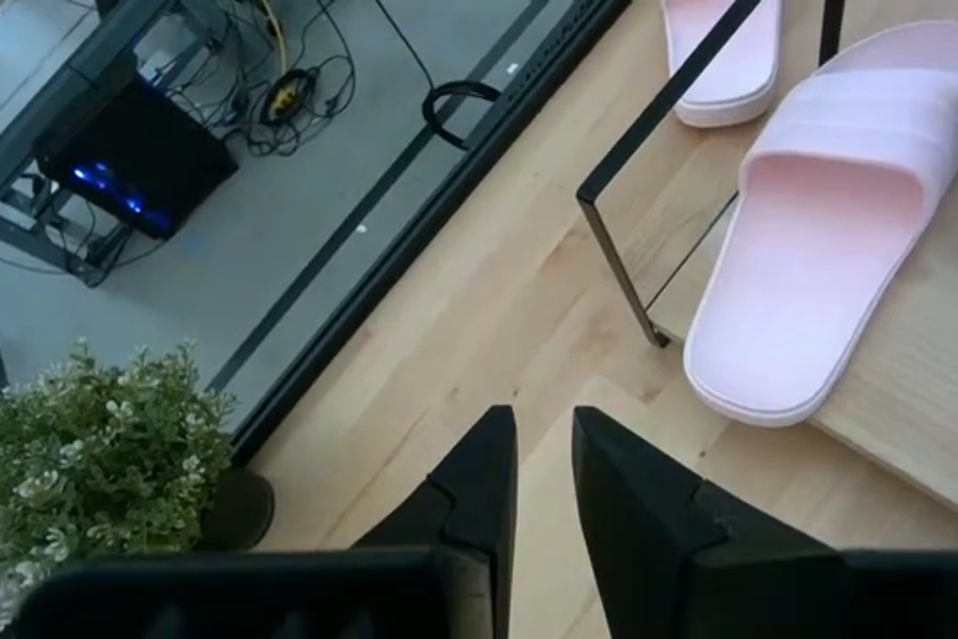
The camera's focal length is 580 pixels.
(1) In this wrist-cam shot, is the pink slide located at (857, 153) on the left or the right side of the fingers?
Solution: right
(2) After a 100 millimetres push forward along its pointing axis, is the end effector still shy of the pink slide located at (857, 153)?
Solution: yes
